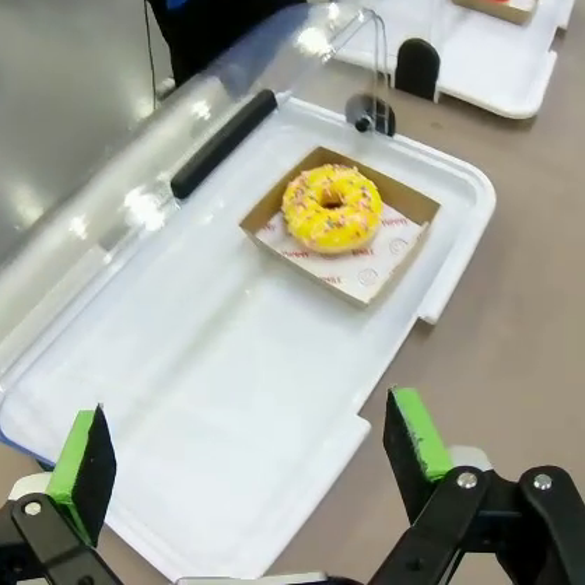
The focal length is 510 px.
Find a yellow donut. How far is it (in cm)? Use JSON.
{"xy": [330, 203], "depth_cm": 47.0}
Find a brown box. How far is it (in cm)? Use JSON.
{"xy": [399, 196], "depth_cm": 46.4}
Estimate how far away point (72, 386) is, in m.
0.43
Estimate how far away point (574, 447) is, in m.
0.33
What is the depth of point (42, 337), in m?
0.26
